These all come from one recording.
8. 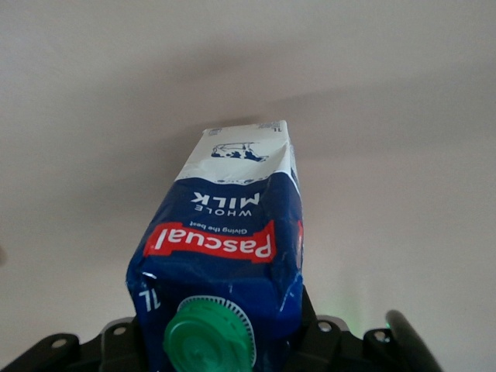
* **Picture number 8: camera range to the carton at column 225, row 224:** 12.6 centimetres
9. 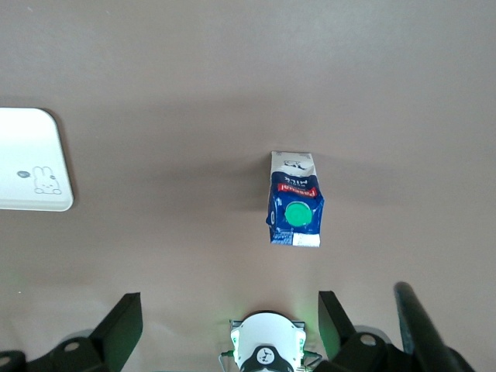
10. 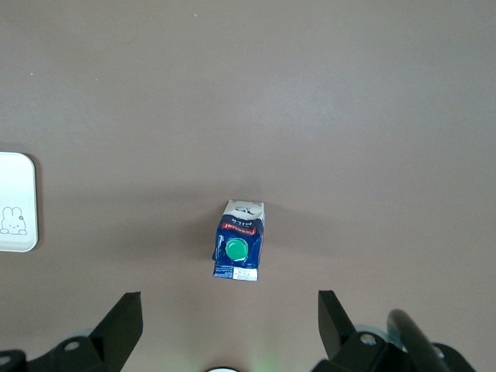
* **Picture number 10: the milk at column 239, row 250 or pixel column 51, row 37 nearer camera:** the milk at column 239, row 250
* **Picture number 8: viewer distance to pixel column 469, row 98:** 32.5 centimetres
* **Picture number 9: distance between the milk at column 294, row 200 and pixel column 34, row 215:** 60.6 centimetres
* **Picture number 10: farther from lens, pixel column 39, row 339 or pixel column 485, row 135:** pixel column 39, row 339
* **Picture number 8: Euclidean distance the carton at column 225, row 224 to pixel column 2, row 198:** 43.5 centimetres
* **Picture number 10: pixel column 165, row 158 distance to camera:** 63.0 centimetres
